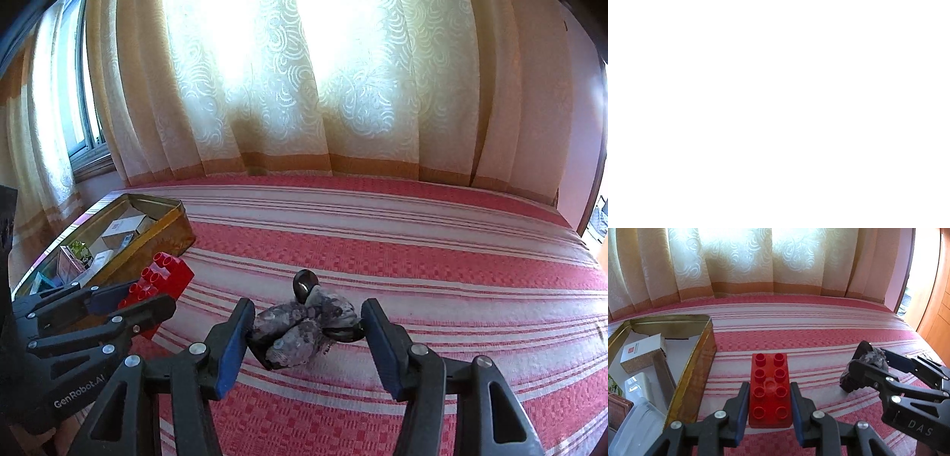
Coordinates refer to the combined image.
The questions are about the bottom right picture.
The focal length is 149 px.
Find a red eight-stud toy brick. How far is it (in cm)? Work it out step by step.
Position in the image: (769, 389)
Edge pixels: (749, 391), (789, 391)
Apparent span = 789 - 749 = 40 px
Real span ≈ 2.9 cm
Depth = focal length · real span / apparent span = 149 · 2.9 / 40 = 10.8 cm
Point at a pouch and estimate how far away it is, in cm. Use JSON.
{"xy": [872, 356], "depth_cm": 12.5}
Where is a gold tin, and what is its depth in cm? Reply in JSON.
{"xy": [700, 348], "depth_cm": 14.9}
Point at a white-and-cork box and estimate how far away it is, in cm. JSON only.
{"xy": [643, 355], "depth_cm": 14.9}
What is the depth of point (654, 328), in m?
0.200
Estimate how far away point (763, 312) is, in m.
0.317
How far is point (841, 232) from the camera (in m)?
0.291
